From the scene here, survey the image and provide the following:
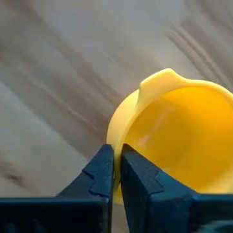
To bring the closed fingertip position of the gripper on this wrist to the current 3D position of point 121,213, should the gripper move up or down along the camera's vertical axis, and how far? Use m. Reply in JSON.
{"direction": "down", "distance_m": 0.061}

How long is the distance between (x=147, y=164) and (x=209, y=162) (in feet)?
0.25

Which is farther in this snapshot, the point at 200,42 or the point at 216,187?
the point at 200,42

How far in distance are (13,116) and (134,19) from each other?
11.2 centimetres

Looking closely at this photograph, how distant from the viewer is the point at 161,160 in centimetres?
15.3

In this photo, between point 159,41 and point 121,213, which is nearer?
point 159,41

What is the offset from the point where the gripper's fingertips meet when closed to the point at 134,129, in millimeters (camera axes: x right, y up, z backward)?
(12, 10, -39)

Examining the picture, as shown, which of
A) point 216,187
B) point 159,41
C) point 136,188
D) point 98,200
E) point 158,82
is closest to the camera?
point 98,200

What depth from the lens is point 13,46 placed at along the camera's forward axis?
143 millimetres

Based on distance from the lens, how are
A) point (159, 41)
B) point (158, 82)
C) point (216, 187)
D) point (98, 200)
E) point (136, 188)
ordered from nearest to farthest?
point (98, 200) < point (136, 188) < point (158, 82) < point (216, 187) < point (159, 41)

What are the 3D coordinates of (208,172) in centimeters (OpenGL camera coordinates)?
(5.8, -3.5, -13.8)

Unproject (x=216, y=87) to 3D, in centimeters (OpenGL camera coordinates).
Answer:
(5.4, 1.6, -11.9)

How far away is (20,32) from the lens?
0.465 feet

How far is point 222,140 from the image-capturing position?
136 millimetres

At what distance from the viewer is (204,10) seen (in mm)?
151

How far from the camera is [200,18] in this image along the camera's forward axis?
15.1cm

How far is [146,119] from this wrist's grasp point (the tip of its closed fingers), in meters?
0.05

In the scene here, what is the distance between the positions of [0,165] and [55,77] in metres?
0.08

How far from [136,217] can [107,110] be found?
0.309 feet

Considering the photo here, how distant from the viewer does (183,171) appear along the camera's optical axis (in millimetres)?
147

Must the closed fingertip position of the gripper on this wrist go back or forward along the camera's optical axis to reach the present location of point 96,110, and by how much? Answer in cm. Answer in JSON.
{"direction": "forward", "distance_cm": 4.6}

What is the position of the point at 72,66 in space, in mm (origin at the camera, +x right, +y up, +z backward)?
(-32, 36, -149)

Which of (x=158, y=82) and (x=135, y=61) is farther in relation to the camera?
(x=135, y=61)

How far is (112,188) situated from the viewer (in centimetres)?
6.7

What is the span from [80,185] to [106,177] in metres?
0.01

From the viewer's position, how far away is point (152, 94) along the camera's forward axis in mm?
104

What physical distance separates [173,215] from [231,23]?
0.502ft
